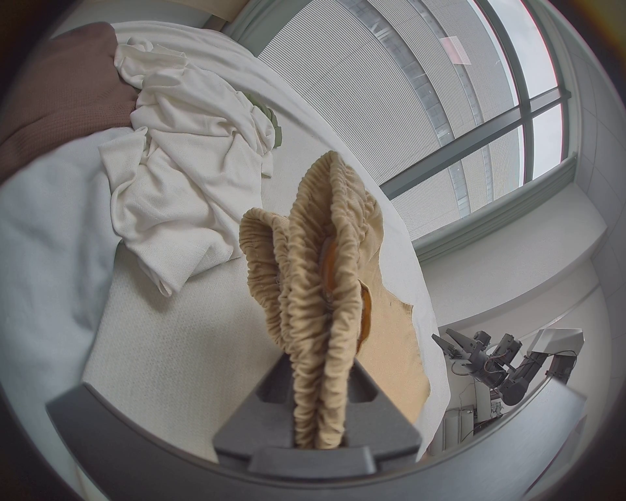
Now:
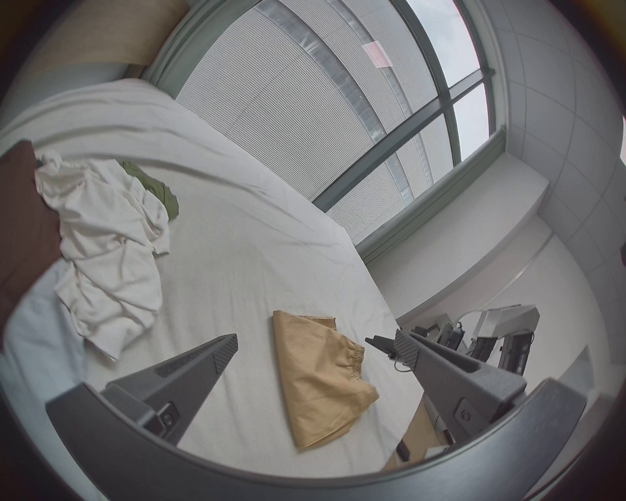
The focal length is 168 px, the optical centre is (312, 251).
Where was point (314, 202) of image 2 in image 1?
[380, 187]
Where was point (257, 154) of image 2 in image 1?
[333, 126]
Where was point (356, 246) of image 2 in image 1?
[412, 242]
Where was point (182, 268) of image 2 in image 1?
[284, 200]
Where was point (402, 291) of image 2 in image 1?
[445, 302]
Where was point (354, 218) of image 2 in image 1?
[416, 213]
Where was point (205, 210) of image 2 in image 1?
[302, 153]
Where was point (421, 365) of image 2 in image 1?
on the gripper
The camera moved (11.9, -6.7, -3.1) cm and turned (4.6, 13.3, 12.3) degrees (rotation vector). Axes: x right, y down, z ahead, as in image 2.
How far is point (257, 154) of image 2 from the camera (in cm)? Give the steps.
Same point in image 1: (333, 126)
Lens distortion: too large to triangulate
Depth by eye ≈ 103.6 cm
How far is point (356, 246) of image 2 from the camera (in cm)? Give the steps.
Same point in image 1: (412, 242)
Lens distortion: too large to triangulate
Depth by eye ≈ 189.5 cm
